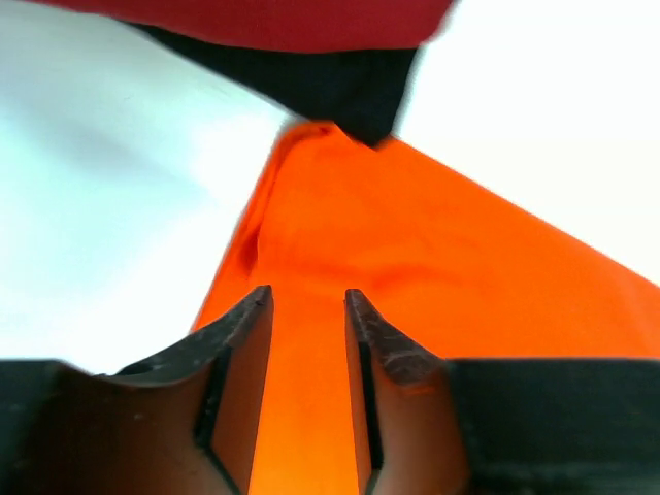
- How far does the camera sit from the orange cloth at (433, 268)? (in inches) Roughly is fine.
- 10 inches.
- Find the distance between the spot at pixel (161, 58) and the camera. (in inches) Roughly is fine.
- 7 inches.
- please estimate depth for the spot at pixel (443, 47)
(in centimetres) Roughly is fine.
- 23 centimetres.
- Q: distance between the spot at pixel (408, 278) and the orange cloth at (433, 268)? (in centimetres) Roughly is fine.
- 2 centimetres.
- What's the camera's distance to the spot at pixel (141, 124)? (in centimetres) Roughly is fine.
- 19 centimetres.
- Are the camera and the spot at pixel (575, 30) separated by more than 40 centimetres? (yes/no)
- No.
